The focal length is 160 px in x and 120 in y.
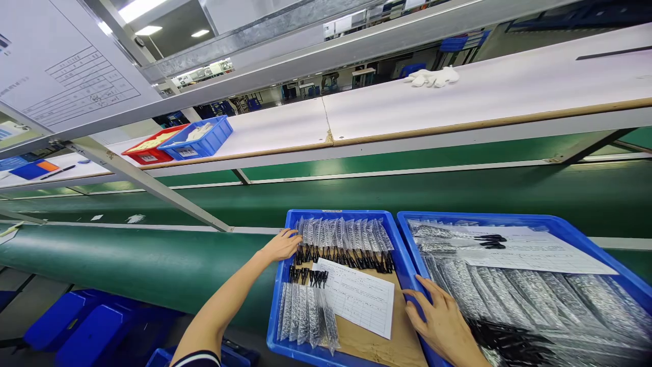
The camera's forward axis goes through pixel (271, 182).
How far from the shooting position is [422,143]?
299 mm

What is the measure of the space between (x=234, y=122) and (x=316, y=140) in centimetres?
35.1

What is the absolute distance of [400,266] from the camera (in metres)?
0.474

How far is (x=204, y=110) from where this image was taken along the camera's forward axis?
6435 millimetres

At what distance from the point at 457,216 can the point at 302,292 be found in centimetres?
60.2

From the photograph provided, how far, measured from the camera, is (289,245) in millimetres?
511

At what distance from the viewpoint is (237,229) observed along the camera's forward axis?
86.8 centimetres

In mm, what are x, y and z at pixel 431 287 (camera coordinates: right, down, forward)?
(372, 323, 370)

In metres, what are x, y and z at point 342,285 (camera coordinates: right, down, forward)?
(0.217, 0.421, 0.491)

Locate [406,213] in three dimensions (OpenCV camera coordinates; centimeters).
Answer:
(45.9, 14.0, 54.6)

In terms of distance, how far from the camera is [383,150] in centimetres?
30.5

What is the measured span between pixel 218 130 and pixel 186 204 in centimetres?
40.8

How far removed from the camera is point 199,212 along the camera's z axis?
0.695 m

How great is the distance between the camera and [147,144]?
1.611 ft

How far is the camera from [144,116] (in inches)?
10.18
